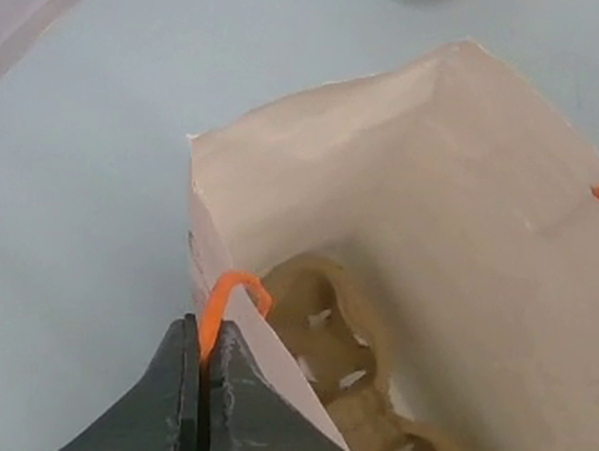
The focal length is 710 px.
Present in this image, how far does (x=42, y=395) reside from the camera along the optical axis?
50.5 centimetres

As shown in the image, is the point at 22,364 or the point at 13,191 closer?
the point at 22,364

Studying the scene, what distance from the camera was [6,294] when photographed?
53.1cm

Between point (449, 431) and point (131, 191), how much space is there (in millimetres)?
307

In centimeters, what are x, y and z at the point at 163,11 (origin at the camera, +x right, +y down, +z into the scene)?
(-12.2, -19.1, 62.9)

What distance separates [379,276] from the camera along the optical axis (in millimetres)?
400

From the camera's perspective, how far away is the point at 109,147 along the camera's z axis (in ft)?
1.900

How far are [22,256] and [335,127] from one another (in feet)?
1.159

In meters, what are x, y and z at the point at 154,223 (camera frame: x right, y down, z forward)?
(-0.116, -0.001, 0.557)

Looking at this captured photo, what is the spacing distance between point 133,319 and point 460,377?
255 mm

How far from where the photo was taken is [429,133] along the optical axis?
1.014 feet

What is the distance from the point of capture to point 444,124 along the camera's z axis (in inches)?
11.91

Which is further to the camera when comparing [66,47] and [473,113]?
[66,47]

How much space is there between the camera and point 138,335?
52.5 centimetres

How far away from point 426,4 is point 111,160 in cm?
30.7

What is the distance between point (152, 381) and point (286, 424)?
0.025m

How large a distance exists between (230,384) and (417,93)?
0.212 metres

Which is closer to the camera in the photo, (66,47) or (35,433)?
(35,433)

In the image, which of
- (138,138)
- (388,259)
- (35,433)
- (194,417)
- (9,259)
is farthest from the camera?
(138,138)

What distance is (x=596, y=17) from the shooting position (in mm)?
645

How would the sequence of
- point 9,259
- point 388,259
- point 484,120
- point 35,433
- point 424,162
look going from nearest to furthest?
1. point 484,120
2. point 424,162
3. point 388,259
4. point 35,433
5. point 9,259

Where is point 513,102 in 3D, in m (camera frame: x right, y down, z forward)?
(0.080, -0.046, 0.281)

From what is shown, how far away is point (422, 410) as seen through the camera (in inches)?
16.74
